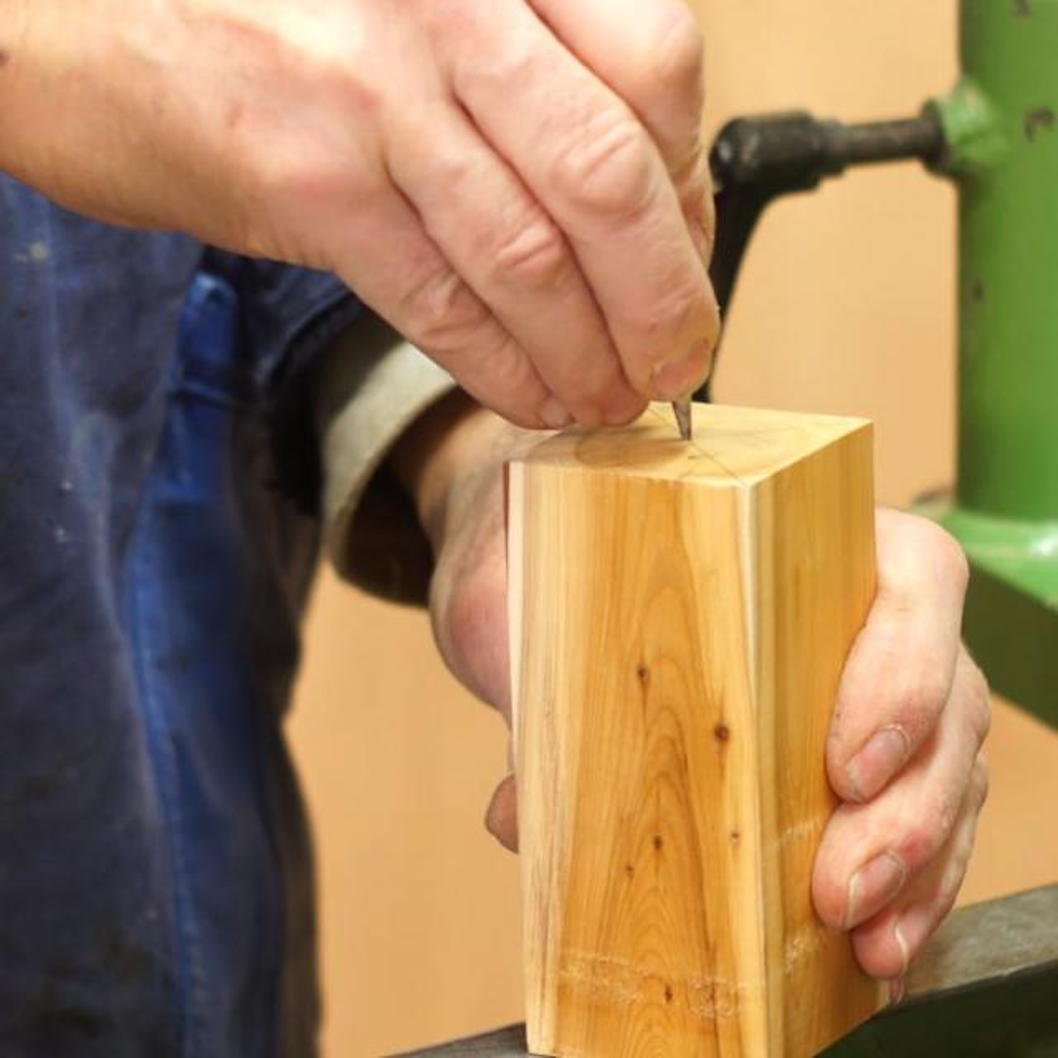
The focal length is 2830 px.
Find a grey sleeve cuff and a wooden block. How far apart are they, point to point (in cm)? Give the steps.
Grey sleeve cuff: pixel (361, 448), depth ≈ 78.7 cm
Wooden block: pixel (686, 728), depth ≈ 61.1 cm
Gap in the image plane ≈ 10.4 cm
Depth gap = 78.7 - 61.1 = 17.6 cm
Total distance = √(gap in the image plane² + depth gap²) = √(10.4² + 17.6²) = 20.4 cm
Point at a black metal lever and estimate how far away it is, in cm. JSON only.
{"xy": [794, 169], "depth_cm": 79.7}
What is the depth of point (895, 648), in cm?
64.0
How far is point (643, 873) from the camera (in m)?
0.62
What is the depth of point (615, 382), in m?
0.62
